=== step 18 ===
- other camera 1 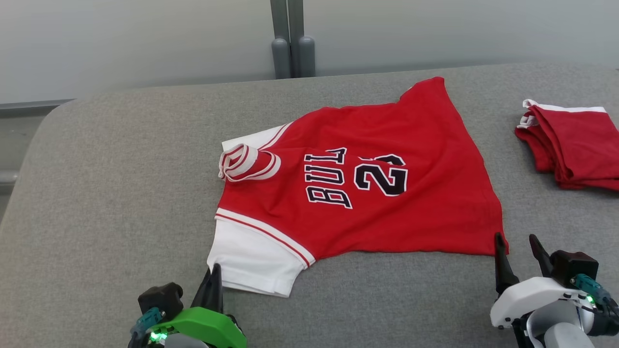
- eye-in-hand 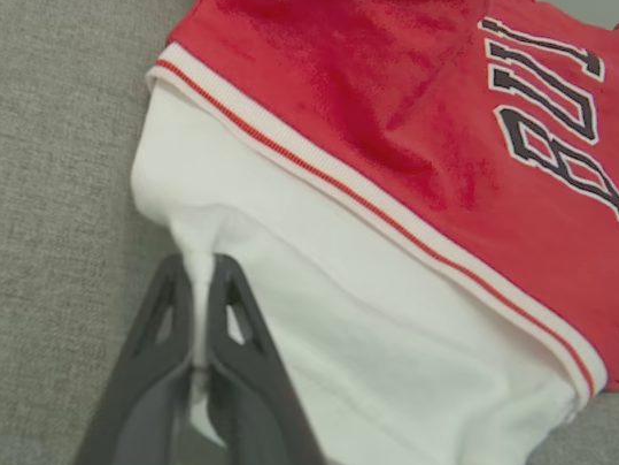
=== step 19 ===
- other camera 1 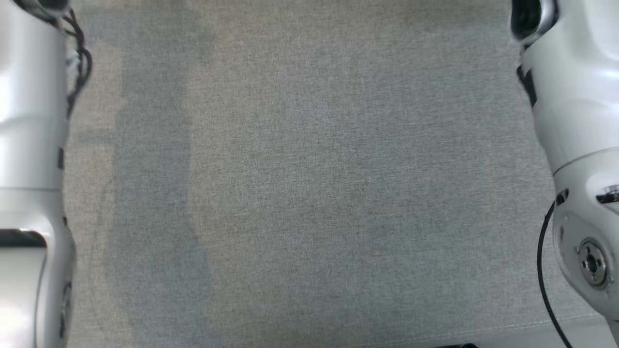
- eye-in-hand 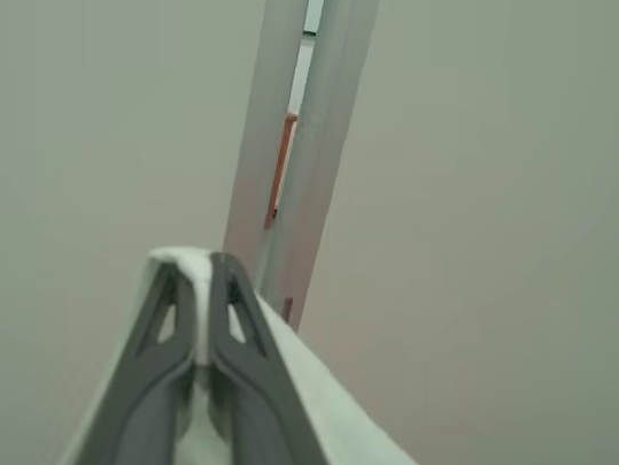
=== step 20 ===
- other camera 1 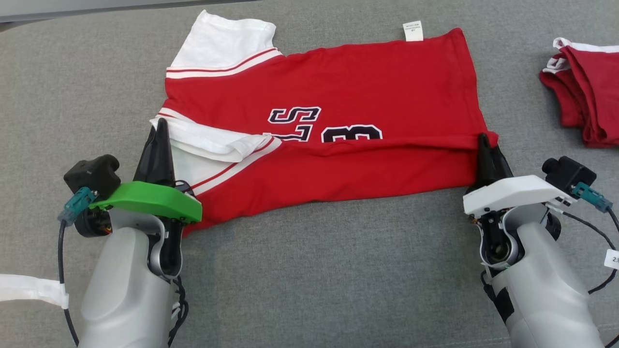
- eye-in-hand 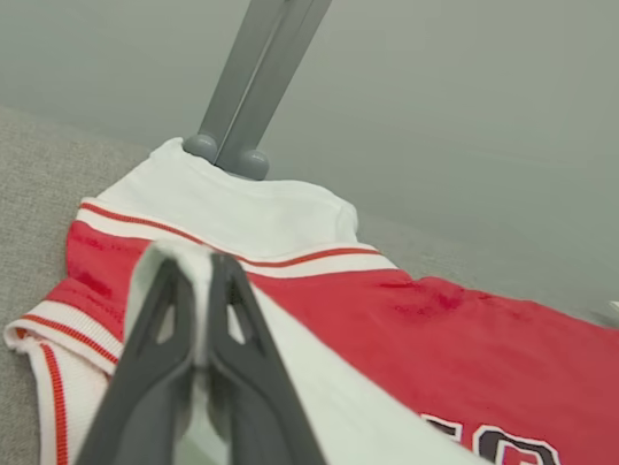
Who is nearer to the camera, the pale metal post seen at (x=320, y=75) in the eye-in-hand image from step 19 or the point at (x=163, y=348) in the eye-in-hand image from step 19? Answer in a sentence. Between the pale metal post seen at (x=320, y=75) in the eye-in-hand image from step 19 and the point at (x=163, y=348) in the eye-in-hand image from step 19, the lens is nearest to the point at (x=163, y=348) in the eye-in-hand image from step 19.
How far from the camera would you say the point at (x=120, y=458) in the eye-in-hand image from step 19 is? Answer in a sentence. The distance from the camera to the point at (x=120, y=458) in the eye-in-hand image from step 19 comes out to 0.059 meters.
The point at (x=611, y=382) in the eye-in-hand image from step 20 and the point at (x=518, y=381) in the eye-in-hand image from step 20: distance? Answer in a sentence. A straight line from the point at (x=611, y=382) in the eye-in-hand image from step 20 to the point at (x=518, y=381) in the eye-in-hand image from step 20 would be 0.074 meters long.
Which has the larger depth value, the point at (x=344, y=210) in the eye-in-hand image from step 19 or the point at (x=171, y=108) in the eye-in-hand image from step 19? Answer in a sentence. Of the point at (x=344, y=210) in the eye-in-hand image from step 19 and the point at (x=171, y=108) in the eye-in-hand image from step 19, the more remote from the camera is the point at (x=344, y=210) in the eye-in-hand image from step 19.
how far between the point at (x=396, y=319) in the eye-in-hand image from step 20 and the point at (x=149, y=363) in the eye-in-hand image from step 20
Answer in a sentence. The direct distance between the point at (x=396, y=319) in the eye-in-hand image from step 20 and the point at (x=149, y=363) in the eye-in-hand image from step 20 works out to 0.204 meters.
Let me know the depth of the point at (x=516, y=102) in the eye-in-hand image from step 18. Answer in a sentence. Along the camera's viewing axis, the point at (x=516, y=102) in the eye-in-hand image from step 18 is 0.255 meters out.
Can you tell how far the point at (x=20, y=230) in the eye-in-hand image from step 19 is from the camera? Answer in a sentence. The point at (x=20, y=230) in the eye-in-hand image from step 19 lies at roughly 0.374 meters from the camera.
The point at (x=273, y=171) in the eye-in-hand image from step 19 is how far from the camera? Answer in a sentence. Along the camera's viewing axis, the point at (x=273, y=171) in the eye-in-hand image from step 19 is 0.430 meters out.
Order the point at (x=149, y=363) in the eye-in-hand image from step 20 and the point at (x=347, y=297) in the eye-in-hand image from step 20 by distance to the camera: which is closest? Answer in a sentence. Between the point at (x=149, y=363) in the eye-in-hand image from step 20 and the point at (x=347, y=297) in the eye-in-hand image from step 20, the one that comes first in depth is the point at (x=149, y=363) in the eye-in-hand image from step 20.
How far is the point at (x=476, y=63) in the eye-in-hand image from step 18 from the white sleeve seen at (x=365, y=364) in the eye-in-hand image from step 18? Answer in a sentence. As the crow flies, the point at (x=476, y=63) in the eye-in-hand image from step 18 to the white sleeve seen at (x=365, y=364) in the eye-in-hand image from step 18 is 0.156 meters.
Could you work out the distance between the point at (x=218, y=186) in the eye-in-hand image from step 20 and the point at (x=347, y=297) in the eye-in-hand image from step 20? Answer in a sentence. The distance separating the point at (x=218, y=186) in the eye-in-hand image from step 20 and the point at (x=347, y=297) in the eye-in-hand image from step 20 is roughly 0.098 meters.
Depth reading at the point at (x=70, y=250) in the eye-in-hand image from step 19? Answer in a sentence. The distance from the camera to the point at (x=70, y=250) in the eye-in-hand image from step 19 is 0.391 meters.
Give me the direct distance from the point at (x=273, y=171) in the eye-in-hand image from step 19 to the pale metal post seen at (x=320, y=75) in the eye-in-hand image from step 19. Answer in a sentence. The straight-line distance between the point at (x=273, y=171) in the eye-in-hand image from step 19 and the pale metal post seen at (x=320, y=75) in the eye-in-hand image from step 19 is 0.076 meters.
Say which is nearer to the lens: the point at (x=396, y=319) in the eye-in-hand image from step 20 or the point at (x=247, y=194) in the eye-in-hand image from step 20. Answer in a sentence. Between the point at (x=396, y=319) in the eye-in-hand image from step 20 and the point at (x=247, y=194) in the eye-in-hand image from step 20, the one closer to the camera is the point at (x=396, y=319) in the eye-in-hand image from step 20.
